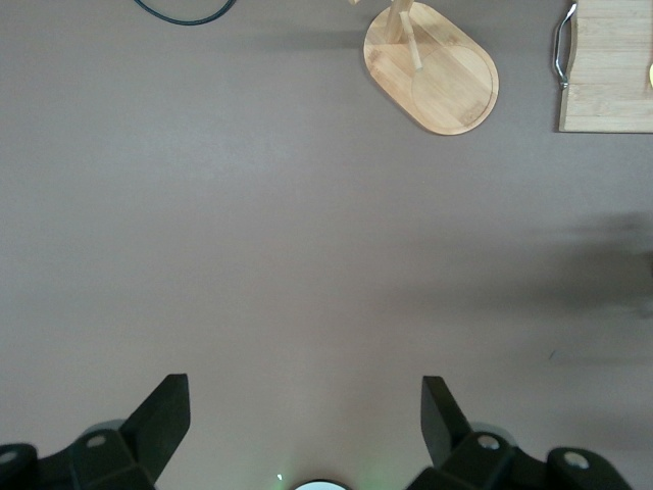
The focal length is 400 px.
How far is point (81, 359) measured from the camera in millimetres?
685

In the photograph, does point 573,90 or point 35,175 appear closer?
point 573,90

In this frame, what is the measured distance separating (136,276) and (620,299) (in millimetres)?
796

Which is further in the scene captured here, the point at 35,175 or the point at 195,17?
the point at 35,175

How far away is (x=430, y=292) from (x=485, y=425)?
0.843 ft

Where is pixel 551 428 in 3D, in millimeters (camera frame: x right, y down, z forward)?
(381, 307, 673)

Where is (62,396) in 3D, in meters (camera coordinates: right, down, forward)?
(-0.475, 0.262, 0.697)

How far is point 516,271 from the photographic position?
0.63 m

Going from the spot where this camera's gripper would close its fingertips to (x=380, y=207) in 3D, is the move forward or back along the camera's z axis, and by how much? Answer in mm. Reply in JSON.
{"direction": "forward", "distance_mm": 462}

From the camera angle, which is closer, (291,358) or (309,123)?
(309,123)

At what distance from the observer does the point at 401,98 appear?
1.939 feet

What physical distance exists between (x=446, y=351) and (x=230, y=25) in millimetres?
619

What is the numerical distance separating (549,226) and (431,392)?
1.914 ft

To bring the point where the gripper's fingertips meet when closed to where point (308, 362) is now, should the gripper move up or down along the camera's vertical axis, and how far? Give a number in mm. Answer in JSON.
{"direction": "down", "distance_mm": 130}

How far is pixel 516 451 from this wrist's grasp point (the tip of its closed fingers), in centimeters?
8.5

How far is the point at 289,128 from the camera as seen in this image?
613mm

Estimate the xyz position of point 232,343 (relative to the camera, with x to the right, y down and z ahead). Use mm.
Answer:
(-166, 159, 670)

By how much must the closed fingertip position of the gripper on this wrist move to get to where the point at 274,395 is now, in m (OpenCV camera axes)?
(-0.084, 0.190, 0.518)

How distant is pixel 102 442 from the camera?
4.16 inches

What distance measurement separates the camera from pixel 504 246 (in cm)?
62.9

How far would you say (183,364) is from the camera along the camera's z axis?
680 mm

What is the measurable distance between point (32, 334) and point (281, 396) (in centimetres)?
44.6

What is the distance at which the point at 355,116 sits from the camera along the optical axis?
1.991ft

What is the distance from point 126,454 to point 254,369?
597 millimetres

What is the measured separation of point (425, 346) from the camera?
0.66m
